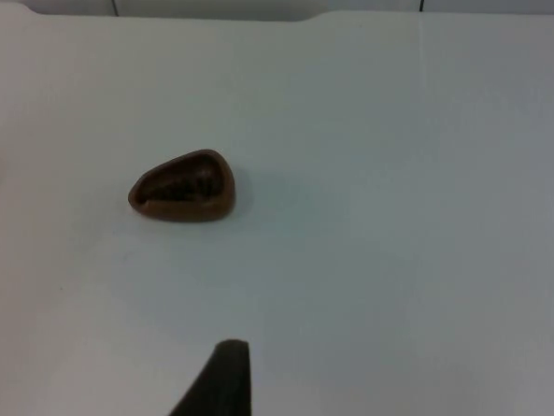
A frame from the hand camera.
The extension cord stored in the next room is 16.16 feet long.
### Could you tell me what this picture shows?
A brown, hollow object with a rounded, tapering shape rests on a mostly bare, pale surface, with a dark shape poking in at the bottom edge.

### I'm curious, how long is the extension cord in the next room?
The extension cord is 16.16 feet long.

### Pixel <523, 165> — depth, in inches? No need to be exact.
From the viewpoint of this photo, pixel <523, 165> is 21 in away.

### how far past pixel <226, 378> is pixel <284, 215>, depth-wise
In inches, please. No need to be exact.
Pixel <284, 215> is more remote from the camera than pixel <226, 378> by 16 in.

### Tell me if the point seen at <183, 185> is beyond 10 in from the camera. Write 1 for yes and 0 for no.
1

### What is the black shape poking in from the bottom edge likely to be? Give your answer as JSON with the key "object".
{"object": "part of the gripper, probably a finger"}

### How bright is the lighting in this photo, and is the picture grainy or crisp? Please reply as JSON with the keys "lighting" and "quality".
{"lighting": "dim", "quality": "slightly soft and grainy"}

